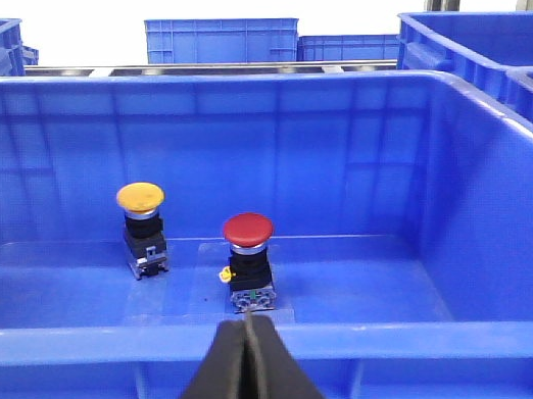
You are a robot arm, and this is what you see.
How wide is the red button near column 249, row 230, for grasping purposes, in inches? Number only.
1.5

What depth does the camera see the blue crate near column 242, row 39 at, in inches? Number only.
56.6

